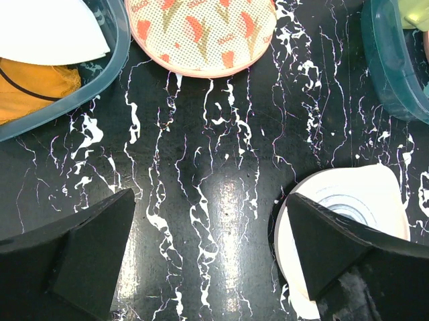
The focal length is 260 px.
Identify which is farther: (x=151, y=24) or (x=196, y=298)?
(x=196, y=298)

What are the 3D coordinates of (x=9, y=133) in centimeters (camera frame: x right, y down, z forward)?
(-19.3, -2.8, 24.2)

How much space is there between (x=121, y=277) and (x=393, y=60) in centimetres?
41.5

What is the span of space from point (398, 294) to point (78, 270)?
0.305 ft

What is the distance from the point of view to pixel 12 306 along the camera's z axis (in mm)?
63

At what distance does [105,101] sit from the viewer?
329 millimetres

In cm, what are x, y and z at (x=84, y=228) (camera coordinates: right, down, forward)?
(-4.5, 2.3, 9.0)

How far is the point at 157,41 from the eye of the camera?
0.295 metres

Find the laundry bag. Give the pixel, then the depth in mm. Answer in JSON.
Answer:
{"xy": [201, 30], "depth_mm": 301}

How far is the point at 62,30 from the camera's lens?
0.291 meters

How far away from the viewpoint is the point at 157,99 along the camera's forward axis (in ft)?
1.107

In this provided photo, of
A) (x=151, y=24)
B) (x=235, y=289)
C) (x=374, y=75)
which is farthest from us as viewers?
(x=374, y=75)

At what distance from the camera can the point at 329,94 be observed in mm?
369

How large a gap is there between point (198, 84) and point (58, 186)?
21.7 centimetres

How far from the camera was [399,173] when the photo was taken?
0.378 metres

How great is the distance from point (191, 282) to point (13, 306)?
0.970 ft

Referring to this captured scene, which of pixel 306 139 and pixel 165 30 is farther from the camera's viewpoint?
pixel 306 139

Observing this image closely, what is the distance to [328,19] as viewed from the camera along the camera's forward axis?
1.227ft
